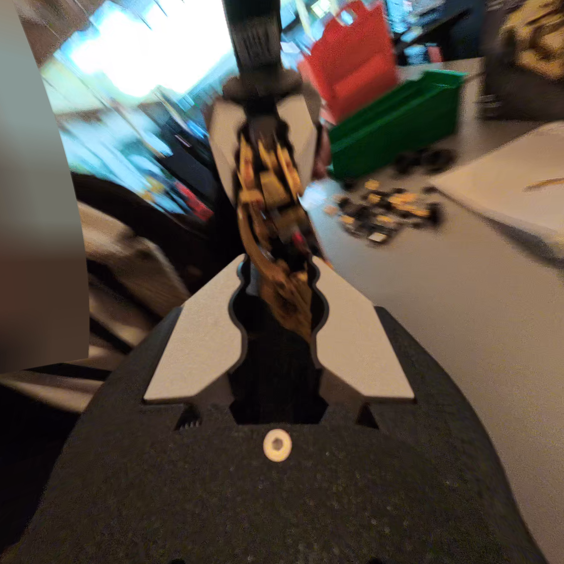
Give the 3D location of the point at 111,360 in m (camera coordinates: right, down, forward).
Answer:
(-0.191, 0.088, 0.264)

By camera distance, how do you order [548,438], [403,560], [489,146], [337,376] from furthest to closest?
[489,146] > [548,438] > [337,376] > [403,560]

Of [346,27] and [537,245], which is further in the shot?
[346,27]

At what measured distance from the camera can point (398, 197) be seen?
459mm

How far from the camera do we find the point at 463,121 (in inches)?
21.13

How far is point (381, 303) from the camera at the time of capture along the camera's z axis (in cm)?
32.8

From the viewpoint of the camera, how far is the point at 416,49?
2718mm

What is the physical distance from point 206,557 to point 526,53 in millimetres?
671

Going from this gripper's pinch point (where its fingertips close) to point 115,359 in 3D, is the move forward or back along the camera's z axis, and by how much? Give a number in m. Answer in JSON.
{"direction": "forward", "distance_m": 0.115}

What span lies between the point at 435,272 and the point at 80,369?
43.4 centimetres

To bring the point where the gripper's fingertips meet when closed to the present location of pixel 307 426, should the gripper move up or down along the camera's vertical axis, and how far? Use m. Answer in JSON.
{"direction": "down", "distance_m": 0.047}

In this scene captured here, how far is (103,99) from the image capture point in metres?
4.429

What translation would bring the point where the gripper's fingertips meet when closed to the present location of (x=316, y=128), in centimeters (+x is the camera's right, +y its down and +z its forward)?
(2.8, -10.4, 3.1)

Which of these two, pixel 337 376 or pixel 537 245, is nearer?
pixel 337 376

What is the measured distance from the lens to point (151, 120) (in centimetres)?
486.1

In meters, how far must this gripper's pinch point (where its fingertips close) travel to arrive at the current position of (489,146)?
0.529

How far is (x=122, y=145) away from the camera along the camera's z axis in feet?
15.489

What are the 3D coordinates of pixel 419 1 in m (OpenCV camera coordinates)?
(1.505, -3.076, 2.599)

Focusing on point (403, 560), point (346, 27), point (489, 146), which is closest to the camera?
point (403, 560)

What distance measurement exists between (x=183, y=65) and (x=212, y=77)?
21.04 inches

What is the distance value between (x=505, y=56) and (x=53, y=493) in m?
0.708

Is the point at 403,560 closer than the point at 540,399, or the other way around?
the point at 403,560

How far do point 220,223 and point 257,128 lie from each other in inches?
7.80

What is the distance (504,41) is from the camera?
1.311 feet

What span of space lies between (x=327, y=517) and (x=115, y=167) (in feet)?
19.886

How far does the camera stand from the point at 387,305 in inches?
12.64

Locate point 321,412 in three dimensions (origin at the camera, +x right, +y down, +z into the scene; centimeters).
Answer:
(4.3, 14.2, 25.7)
